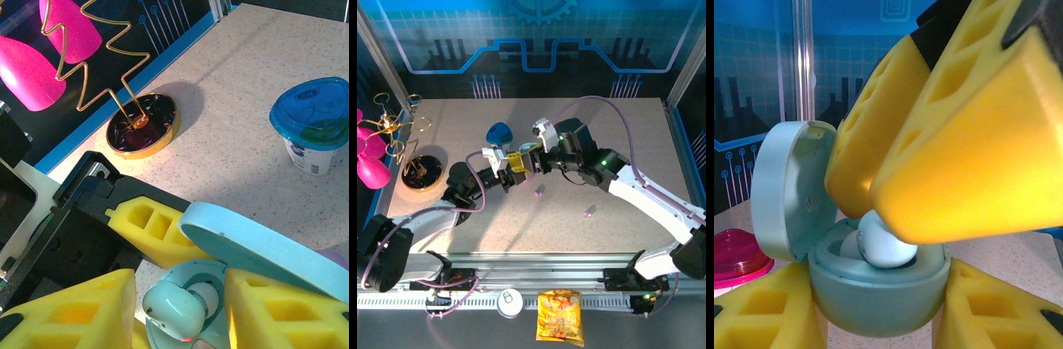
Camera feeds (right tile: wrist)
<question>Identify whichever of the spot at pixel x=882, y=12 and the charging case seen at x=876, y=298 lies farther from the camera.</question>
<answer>spot at pixel x=882, y=12</answer>
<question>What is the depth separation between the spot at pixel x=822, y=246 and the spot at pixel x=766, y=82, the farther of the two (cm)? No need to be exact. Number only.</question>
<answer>62</answer>
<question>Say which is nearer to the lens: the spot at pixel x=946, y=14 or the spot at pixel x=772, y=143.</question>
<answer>spot at pixel x=772, y=143</answer>
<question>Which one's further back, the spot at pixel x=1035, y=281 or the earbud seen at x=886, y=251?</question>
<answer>spot at pixel x=1035, y=281</answer>
